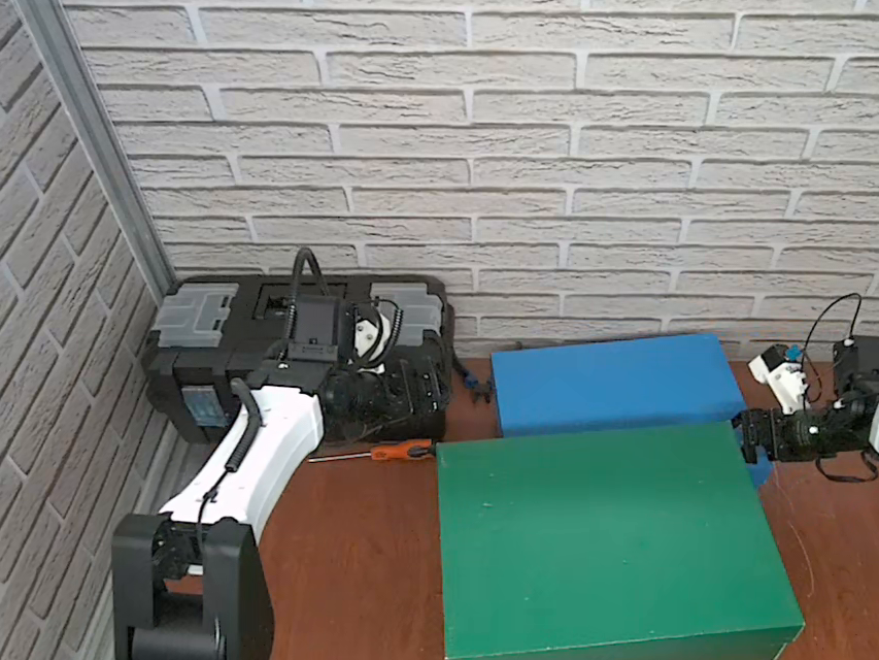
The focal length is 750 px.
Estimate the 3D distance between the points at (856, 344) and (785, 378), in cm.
10.7
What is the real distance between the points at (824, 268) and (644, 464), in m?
0.544
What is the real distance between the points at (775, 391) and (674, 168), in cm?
33.6
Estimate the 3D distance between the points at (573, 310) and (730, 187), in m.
0.299
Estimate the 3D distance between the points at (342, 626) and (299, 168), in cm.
61.0
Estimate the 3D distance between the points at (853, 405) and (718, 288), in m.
0.441
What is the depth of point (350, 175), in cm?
101.9
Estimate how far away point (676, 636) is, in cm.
68.8
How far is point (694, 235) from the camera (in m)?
1.092
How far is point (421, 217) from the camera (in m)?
1.066
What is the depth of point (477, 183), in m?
1.026
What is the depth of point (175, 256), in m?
1.112
